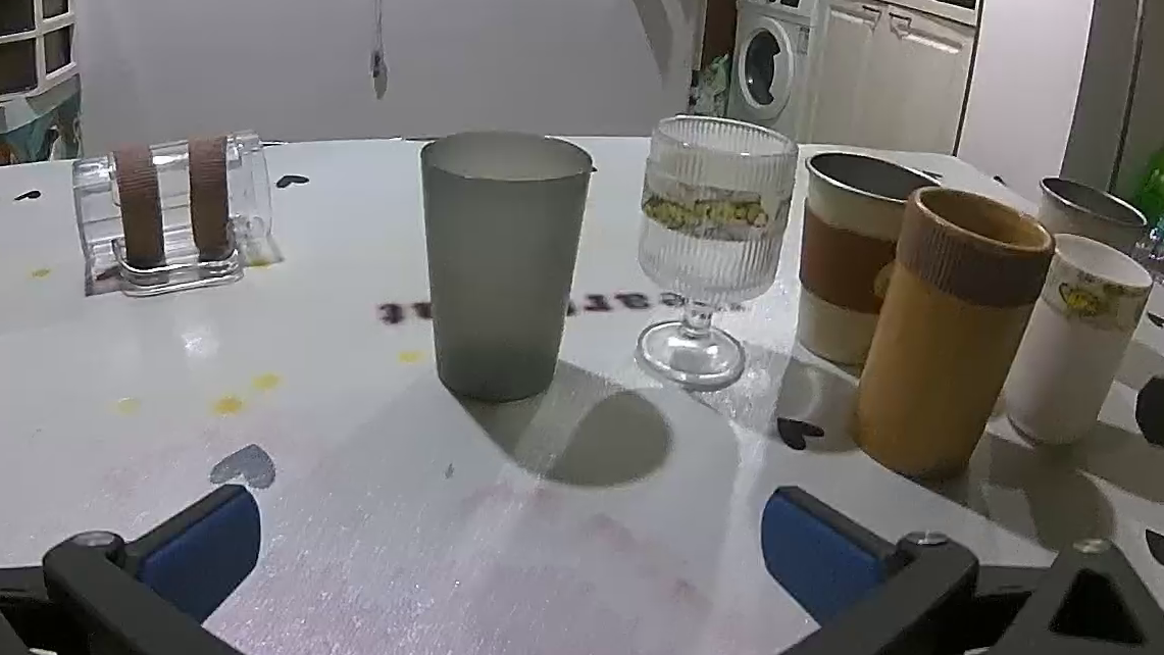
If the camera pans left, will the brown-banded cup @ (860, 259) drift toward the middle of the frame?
no
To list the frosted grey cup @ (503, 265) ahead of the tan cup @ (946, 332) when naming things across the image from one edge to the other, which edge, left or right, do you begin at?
left
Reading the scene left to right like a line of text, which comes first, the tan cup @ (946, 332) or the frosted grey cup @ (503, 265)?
the frosted grey cup
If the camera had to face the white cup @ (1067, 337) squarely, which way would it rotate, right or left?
right
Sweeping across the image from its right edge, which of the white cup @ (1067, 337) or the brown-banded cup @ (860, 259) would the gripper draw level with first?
the white cup
